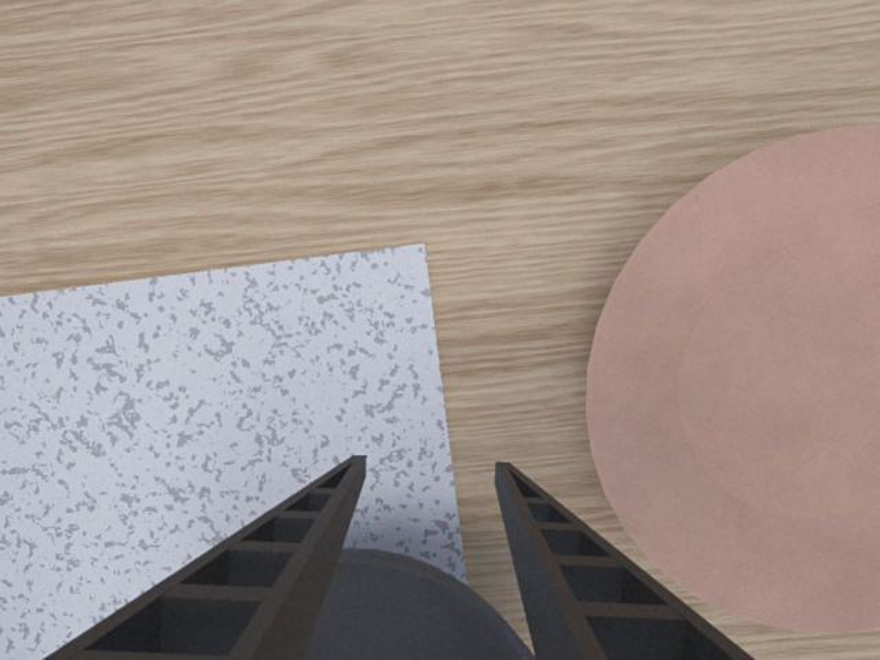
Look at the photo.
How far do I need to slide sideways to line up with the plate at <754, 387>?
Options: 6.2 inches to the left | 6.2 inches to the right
6.2 inches to the right
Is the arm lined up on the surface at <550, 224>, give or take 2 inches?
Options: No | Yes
No
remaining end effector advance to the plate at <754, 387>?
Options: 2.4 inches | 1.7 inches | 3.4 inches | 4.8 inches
3.4 inches
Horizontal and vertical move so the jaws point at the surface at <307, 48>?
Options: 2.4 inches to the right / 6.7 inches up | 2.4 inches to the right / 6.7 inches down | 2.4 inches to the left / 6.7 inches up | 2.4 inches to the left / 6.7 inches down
2.4 inches to the left / 6.7 inches up
